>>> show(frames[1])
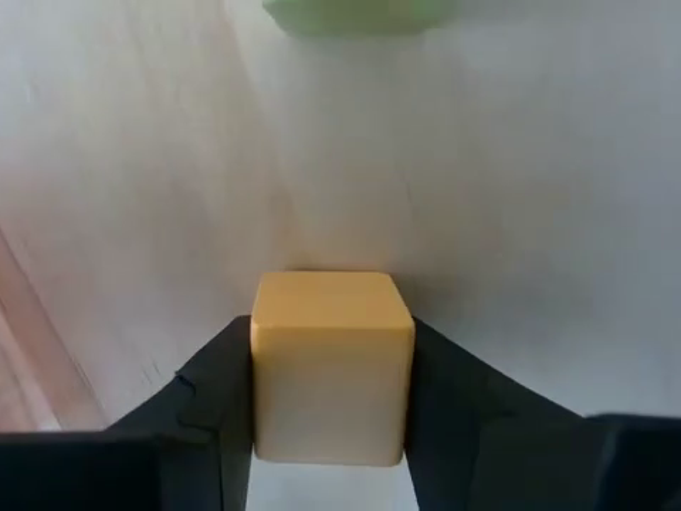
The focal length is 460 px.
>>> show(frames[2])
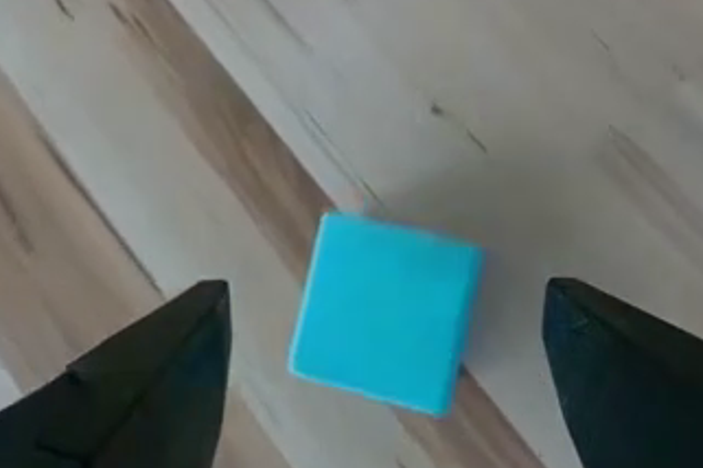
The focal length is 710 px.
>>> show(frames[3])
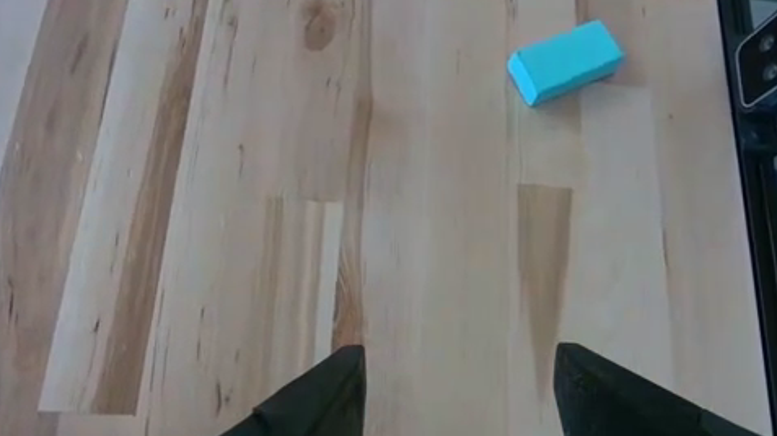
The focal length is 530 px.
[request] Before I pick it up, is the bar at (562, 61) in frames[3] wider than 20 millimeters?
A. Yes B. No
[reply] A.
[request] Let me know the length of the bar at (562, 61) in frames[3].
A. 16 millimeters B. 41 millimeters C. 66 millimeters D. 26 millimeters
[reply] C.
